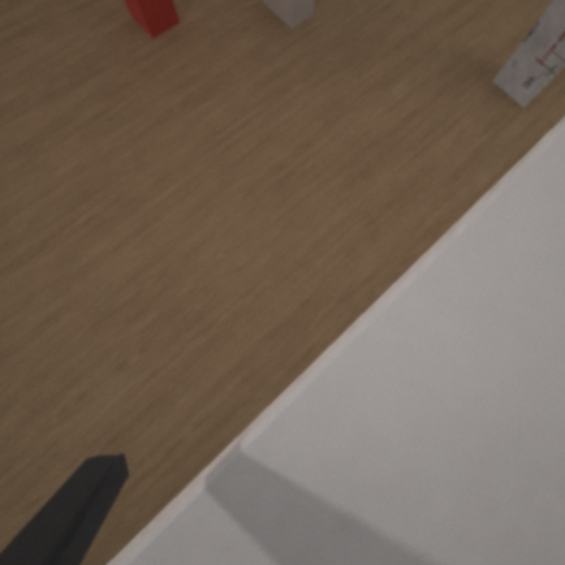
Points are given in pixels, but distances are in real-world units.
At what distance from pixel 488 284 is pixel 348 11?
148.0cm

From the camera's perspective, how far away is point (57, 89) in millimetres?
1151

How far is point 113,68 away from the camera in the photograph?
3.824 feet

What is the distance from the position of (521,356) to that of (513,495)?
3.8 centimetres

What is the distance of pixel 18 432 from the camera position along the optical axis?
95.3 centimetres

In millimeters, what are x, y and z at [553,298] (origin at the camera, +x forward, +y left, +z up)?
(108, -88, -5)

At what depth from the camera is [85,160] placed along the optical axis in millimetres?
1100

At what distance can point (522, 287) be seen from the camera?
0.11 meters

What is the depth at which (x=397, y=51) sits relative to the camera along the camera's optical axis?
3.852 ft

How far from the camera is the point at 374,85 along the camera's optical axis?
3.762 ft

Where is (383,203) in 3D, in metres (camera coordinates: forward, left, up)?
(1.061, -0.315, 0.244)

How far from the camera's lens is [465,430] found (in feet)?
0.33

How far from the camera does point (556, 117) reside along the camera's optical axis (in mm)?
1116

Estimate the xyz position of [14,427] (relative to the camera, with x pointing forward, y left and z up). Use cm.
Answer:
(95.5, 64.8, -35.2)
